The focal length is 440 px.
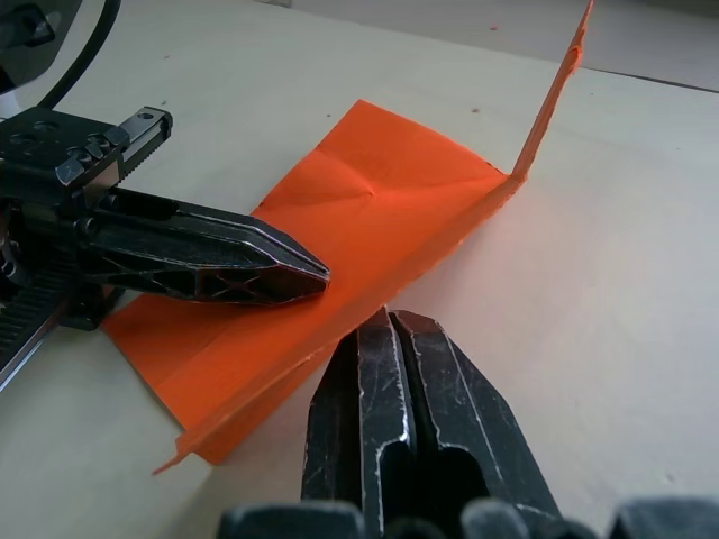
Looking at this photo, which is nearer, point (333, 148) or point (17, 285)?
point (17, 285)

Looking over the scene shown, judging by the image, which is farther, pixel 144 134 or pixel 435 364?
pixel 144 134

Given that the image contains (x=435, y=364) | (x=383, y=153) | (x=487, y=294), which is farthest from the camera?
(x=383, y=153)

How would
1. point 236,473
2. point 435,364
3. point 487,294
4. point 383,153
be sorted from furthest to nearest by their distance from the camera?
point 383,153
point 487,294
point 236,473
point 435,364

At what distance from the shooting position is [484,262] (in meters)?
0.148

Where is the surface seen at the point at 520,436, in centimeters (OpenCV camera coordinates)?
(2.2, 2.4, 6.2)

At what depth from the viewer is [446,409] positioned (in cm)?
6.3

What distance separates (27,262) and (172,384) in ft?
0.185

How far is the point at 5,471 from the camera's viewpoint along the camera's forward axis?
12.2 cm

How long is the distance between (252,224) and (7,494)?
3.91 inches

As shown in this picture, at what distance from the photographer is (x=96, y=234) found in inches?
5.10

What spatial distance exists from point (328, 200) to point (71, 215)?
8.4 centimetres

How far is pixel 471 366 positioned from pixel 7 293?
13.4 cm

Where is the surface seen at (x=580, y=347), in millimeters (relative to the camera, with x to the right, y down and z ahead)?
(64, 24, 128)

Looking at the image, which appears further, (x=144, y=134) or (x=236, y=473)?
(x=144, y=134)

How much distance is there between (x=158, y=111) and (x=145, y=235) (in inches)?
2.08

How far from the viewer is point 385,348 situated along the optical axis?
0.075m

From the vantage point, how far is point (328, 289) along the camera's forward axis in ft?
0.474

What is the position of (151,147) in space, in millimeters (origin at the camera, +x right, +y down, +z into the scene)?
(-74, -42, 153)

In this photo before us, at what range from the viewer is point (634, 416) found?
11.5cm

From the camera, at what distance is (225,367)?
13.3 cm

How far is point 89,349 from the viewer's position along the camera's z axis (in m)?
0.148
